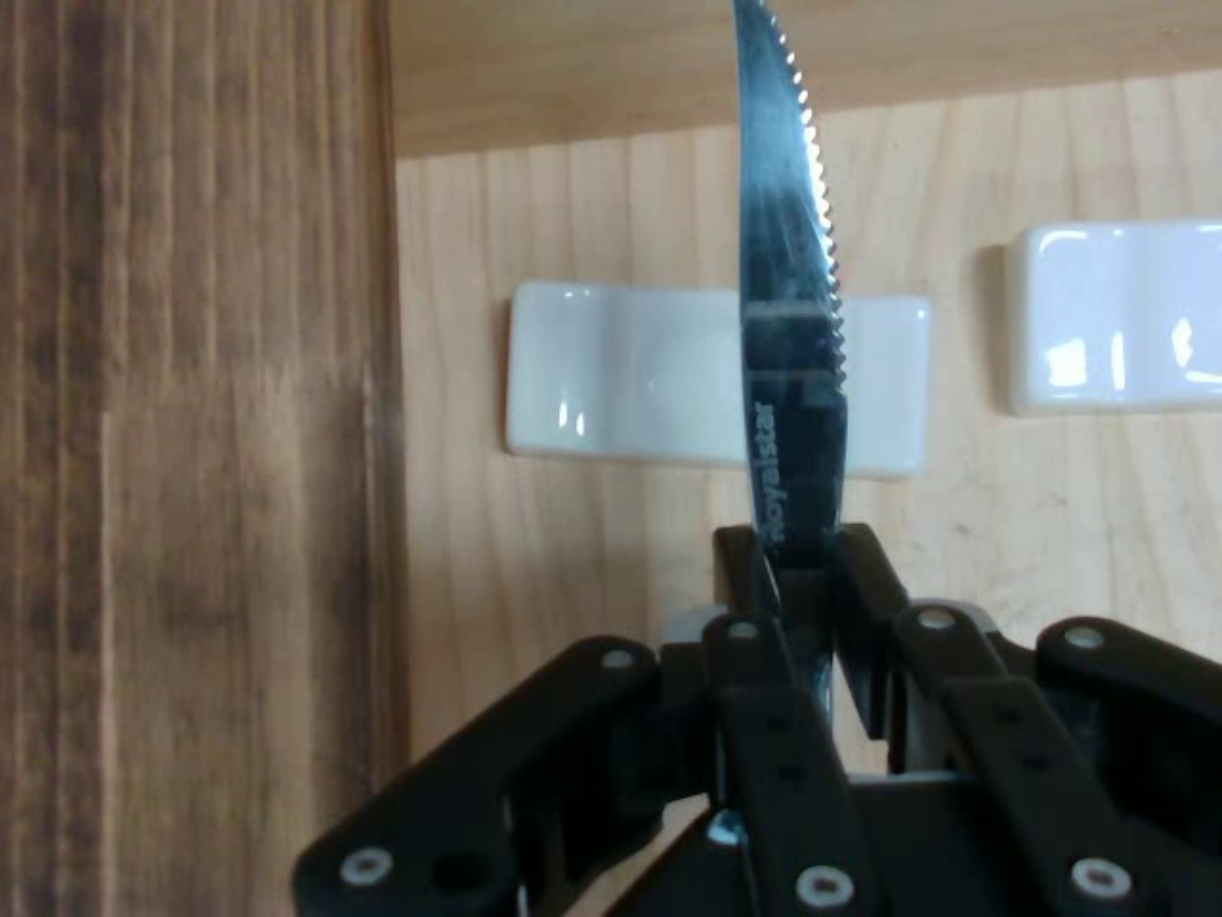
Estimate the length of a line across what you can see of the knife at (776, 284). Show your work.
Real span ≈ 1.4 cm
Edges: (742, 286), (835, 281)
Span in pixels = sqrt((835 - 742)^2 + (286 - 281)^2) = 93 px
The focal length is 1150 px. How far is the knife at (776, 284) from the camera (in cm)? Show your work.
Depth = focal length * real span / span in pixels = 1150 * 1.4 / 93 = 17.3 cm
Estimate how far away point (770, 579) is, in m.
0.18
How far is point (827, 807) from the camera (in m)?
0.10
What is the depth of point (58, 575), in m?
0.20
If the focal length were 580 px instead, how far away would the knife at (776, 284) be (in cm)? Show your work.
Depth = focal length * real span / span in pixels = 580 * 1.4 / 93 = 8.7 cm
